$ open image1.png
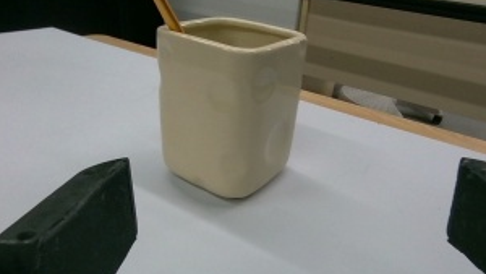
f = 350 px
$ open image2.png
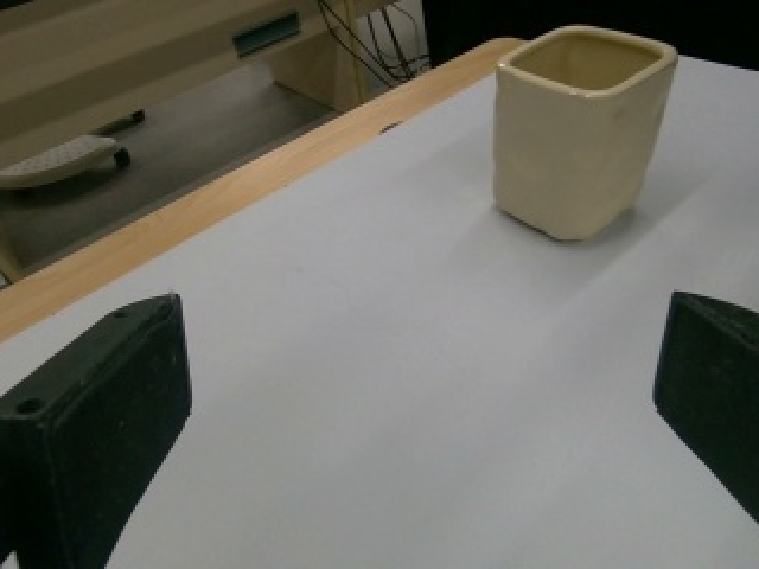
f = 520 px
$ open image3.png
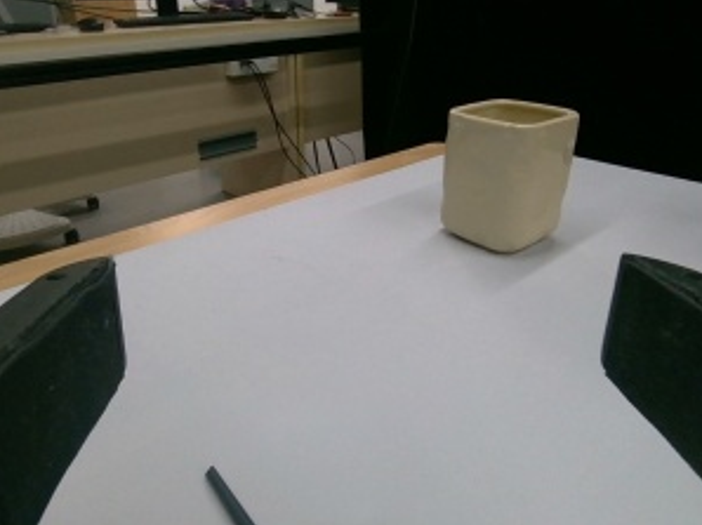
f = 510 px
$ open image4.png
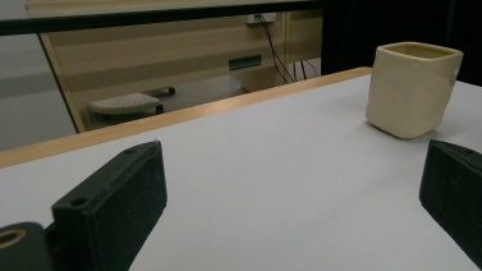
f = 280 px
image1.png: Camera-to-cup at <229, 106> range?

The depth is 20.5 cm.

